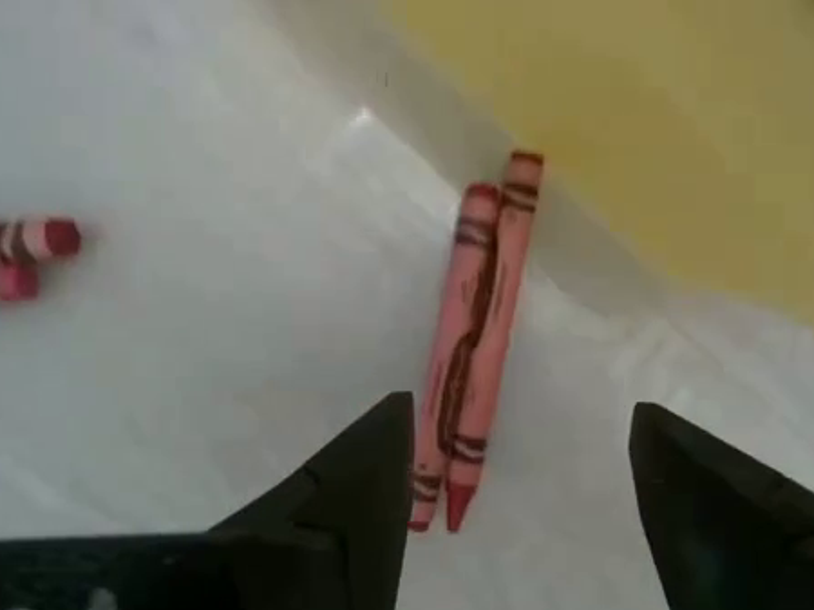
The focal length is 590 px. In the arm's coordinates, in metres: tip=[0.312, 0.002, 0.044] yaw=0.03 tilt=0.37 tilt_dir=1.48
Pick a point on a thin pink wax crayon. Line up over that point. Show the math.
Thin pink wax crayon: pixel (28, 241)
Where the gripper would land: (507, 402)
Gap right in the image ~ -0.107 m
Gap up in the image ~ 0.037 m
Image right, in the arm's axes = (cos(yaw), sin(yaw)) = (cos(0.03), sin(0.03)) = (1.000, 0.030)
Image up, in the arm's axes = (-sin(yaw), cos(yaw)) = (-0.030, 1.000)
Move = gap right * image right + gap up * image up = -0.107 * (1.000, 0.030) + 0.037 * (-0.030, 1.000) = (-0.108, 0.034) m
New position = tip + move = (0.312, 0.002) + (-0.108, 0.034) = (0.204, 0.036) m
Length of the move = sqrt((-0.108)**2 + 0.034**2) = 0.113 m
Lined up already (within 0.02 m)? 0.113 >= 0.02, so no
